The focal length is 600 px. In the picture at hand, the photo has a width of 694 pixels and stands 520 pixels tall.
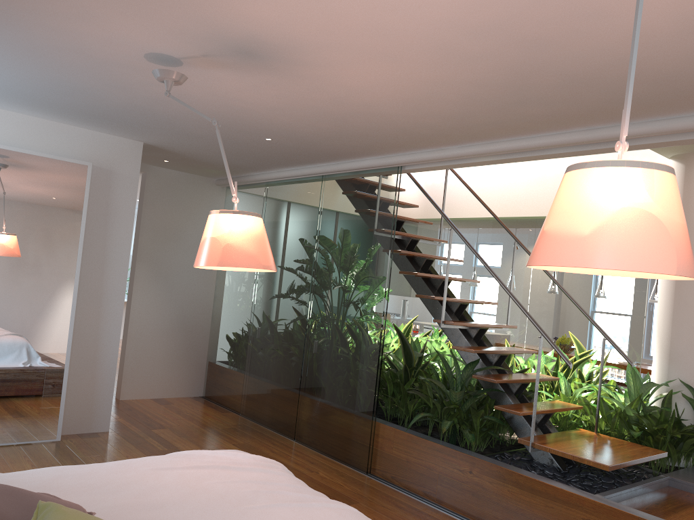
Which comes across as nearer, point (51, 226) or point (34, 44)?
point (34, 44)

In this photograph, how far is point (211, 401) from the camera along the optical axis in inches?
247

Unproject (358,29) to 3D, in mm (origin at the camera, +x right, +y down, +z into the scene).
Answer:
(45, -877, 2284)

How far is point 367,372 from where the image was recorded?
449 centimetres

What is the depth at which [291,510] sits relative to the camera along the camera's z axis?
210 centimetres

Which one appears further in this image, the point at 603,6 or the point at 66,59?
the point at 66,59

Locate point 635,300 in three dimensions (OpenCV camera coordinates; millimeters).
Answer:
(2631, 368, 5484)

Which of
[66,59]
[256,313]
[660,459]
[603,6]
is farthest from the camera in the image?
[256,313]

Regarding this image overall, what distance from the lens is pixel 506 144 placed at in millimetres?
3618

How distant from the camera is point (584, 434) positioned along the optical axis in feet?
13.3

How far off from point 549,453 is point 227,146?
320 centimetres

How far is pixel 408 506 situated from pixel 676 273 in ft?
10.1

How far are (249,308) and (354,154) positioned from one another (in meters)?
2.18

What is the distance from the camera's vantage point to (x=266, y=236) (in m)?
2.56

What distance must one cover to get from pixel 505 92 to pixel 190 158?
3384 mm

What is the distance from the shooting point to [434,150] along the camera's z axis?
4.08 m

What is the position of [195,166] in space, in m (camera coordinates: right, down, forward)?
(-1.47, -0.90, 5.83)

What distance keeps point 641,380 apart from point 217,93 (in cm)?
353

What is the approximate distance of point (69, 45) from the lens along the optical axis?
9.15 feet

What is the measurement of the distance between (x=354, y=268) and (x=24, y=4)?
2909 mm

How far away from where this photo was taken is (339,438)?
465 centimetres

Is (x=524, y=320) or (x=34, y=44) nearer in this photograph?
(x=34, y=44)

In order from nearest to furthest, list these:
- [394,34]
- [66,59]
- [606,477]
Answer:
[394,34]
[66,59]
[606,477]
